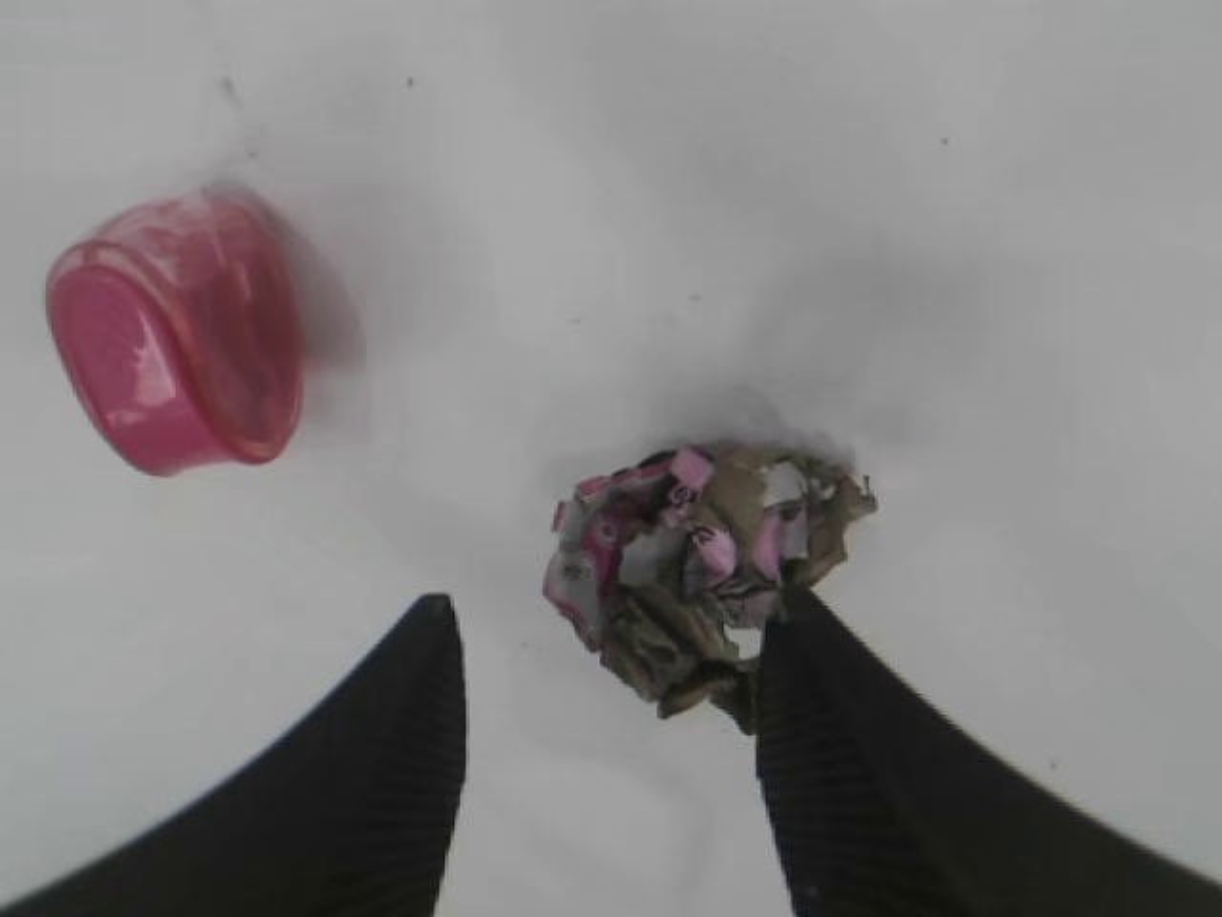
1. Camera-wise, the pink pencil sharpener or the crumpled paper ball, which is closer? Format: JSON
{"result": "pink pencil sharpener"}
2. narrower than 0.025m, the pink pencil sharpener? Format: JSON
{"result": false}
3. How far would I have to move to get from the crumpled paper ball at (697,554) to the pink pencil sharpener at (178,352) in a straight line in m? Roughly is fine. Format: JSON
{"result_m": 0.08}
